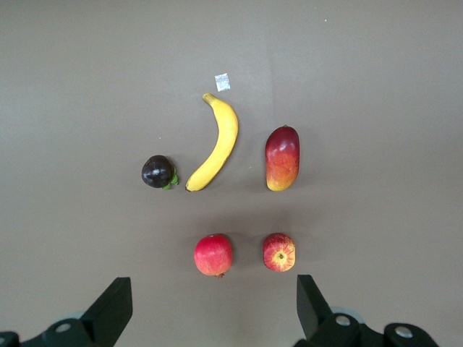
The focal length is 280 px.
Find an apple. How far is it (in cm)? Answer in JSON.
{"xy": [278, 246], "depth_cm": 53.0}
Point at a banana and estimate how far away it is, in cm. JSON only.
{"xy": [201, 177], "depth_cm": 53.6}
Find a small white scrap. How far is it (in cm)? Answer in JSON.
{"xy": [222, 82], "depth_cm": 53.0}
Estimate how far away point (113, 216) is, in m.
0.59
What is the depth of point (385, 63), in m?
0.51
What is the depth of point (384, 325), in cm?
61.5
